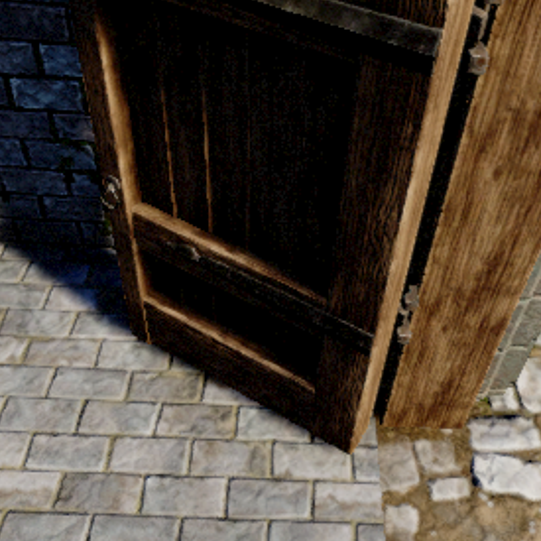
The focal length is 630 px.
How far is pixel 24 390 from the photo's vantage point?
324cm

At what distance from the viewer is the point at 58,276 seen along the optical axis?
3.79 m

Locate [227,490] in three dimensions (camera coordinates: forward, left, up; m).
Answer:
(2.89, 0.18, -0.98)

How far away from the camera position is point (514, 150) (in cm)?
197

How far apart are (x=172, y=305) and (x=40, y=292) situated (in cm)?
101

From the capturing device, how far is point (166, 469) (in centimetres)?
296

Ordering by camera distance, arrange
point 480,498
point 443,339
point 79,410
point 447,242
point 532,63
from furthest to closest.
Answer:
point 79,410 → point 480,498 → point 443,339 → point 447,242 → point 532,63

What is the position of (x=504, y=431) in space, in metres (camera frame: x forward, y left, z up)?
(3.14, -1.19, -0.80)

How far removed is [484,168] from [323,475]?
164 cm

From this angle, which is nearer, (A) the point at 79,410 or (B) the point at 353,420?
(B) the point at 353,420

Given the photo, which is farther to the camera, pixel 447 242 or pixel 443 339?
pixel 443 339

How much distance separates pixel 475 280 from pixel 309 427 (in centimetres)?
112

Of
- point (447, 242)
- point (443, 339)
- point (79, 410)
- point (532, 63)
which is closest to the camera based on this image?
point (532, 63)

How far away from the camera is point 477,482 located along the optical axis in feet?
9.68

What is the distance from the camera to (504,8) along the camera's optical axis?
64.9 inches

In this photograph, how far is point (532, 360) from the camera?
3.43 m

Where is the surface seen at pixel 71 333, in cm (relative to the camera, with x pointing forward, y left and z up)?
(350, 106, -33)

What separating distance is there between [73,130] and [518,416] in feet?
9.01

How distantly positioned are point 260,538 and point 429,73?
206 centimetres

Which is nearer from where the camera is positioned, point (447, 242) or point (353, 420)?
point (447, 242)

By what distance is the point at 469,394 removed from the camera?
2934 mm

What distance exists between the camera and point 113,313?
3601mm

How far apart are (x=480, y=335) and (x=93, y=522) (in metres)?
1.83
